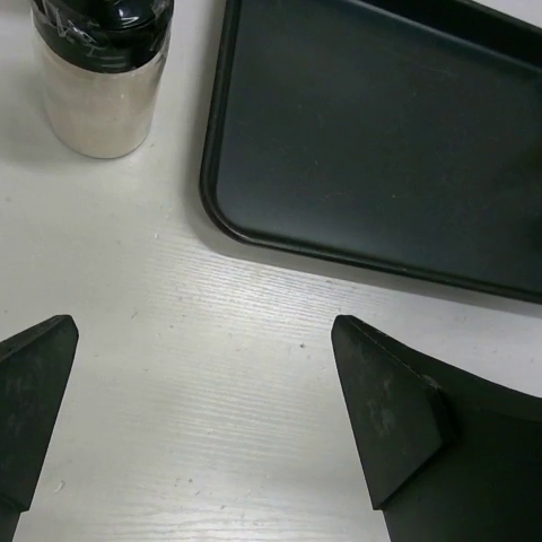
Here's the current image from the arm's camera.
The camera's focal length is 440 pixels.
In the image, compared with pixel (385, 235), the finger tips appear lower.
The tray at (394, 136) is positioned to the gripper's right.
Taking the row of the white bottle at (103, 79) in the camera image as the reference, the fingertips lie below it.
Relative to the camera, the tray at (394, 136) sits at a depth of 0.340 m.
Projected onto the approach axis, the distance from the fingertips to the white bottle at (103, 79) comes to 0.110 m.
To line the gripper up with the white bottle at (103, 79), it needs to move 0.046 m to the left.
